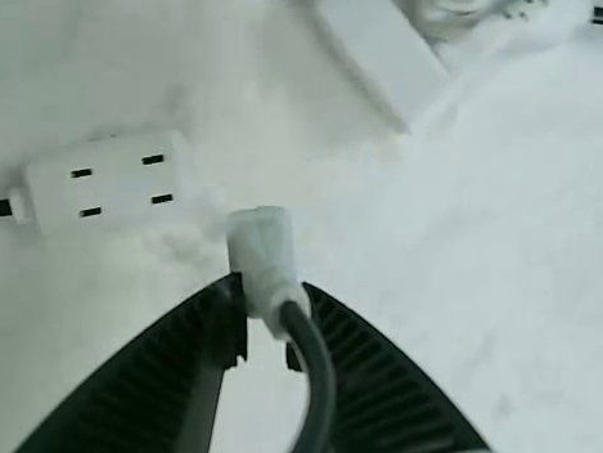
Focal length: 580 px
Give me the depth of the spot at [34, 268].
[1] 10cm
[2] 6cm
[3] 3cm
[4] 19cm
[4] 19cm
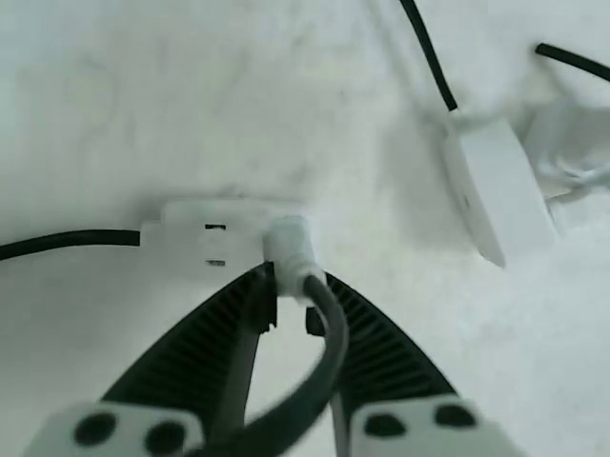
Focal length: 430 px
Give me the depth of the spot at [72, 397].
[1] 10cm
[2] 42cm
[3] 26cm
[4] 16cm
[4] 16cm
